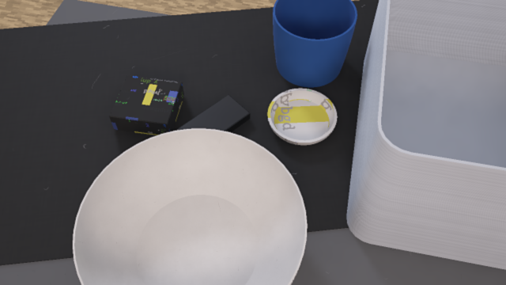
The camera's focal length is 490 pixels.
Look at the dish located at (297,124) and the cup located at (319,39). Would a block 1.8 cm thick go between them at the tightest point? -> No.
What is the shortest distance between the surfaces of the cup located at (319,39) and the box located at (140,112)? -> 10.9 cm.
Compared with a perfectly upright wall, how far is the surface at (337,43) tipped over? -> 2°.
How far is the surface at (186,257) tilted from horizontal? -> 0°.
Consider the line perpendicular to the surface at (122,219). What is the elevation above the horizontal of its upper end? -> 50°.
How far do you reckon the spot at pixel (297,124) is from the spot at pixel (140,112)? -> 16.4 cm.
